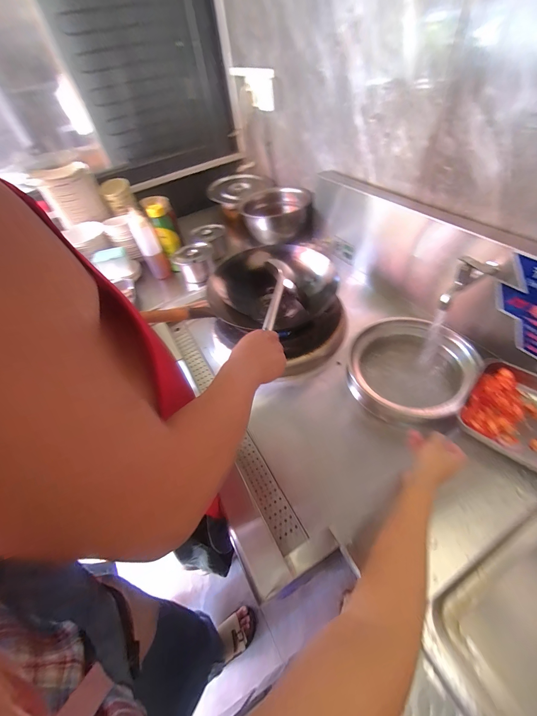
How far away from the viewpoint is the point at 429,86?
2.067ft

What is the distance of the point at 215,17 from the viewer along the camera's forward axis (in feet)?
3.298

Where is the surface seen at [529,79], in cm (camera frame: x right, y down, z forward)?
(45.7, -48.8, 49.6)

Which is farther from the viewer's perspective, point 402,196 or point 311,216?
point 311,216

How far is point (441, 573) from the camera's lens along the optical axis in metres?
0.438

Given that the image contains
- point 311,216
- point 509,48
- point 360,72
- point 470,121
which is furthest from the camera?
point 311,216

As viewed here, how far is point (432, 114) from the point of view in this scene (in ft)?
2.137

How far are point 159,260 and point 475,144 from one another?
39.52 inches

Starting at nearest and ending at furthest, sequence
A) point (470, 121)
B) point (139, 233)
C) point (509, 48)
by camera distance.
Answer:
point (509, 48) < point (470, 121) < point (139, 233)

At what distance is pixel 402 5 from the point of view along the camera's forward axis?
2.015 ft

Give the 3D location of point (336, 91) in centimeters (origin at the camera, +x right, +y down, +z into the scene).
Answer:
(20.6, -80.9, 85.8)

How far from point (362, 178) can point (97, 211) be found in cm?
104.3

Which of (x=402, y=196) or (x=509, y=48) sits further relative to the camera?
(x=402, y=196)

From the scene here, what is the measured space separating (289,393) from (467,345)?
44.2 cm

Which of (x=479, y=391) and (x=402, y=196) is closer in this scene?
(x=479, y=391)

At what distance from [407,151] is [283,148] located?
708 mm

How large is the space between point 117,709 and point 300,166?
1502mm

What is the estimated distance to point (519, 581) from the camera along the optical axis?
2.084 feet

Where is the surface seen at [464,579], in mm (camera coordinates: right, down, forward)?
(314, 355, 454)

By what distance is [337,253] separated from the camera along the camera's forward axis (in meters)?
1.057

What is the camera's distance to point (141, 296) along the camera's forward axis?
110.4 centimetres

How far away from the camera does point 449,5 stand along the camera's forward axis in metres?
0.544

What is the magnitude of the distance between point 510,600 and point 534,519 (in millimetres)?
282
